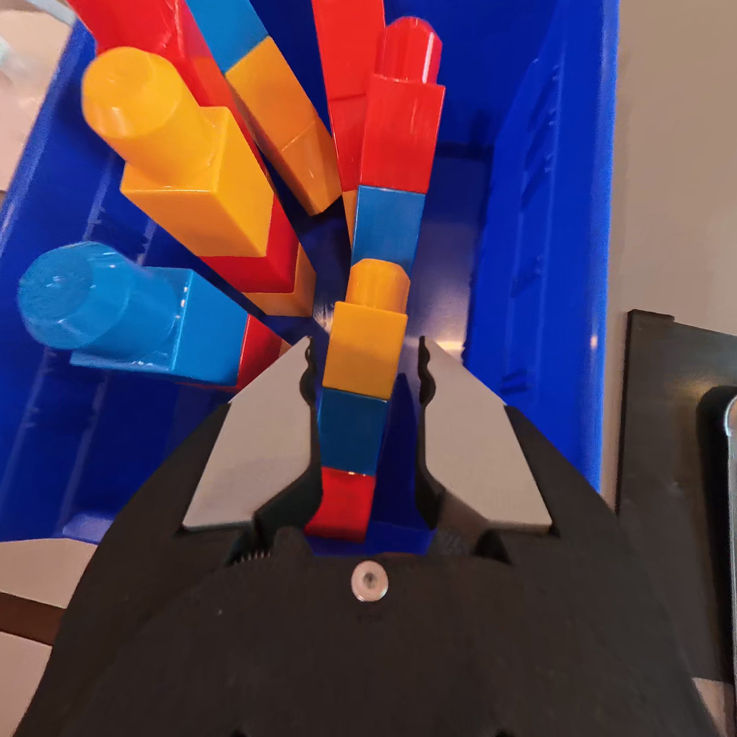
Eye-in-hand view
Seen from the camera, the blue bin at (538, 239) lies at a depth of 13.2 centimeters.
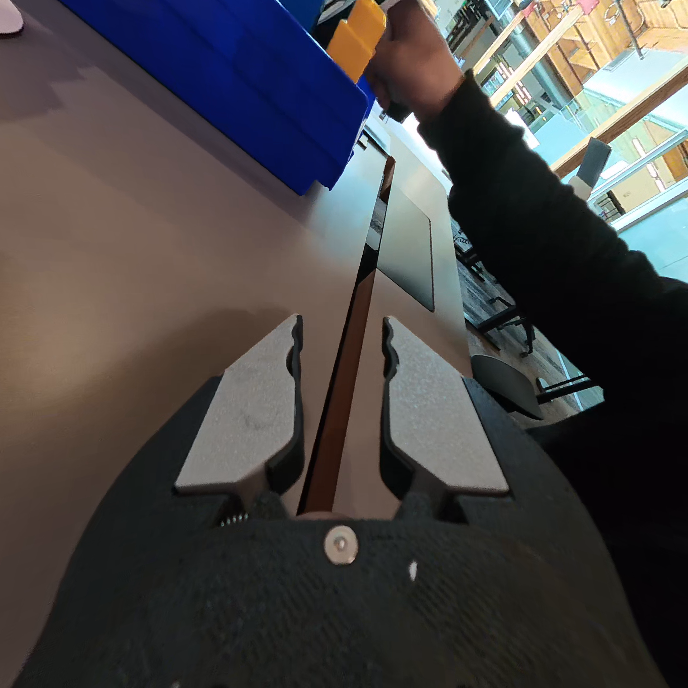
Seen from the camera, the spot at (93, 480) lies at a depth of 10.8 centimeters.
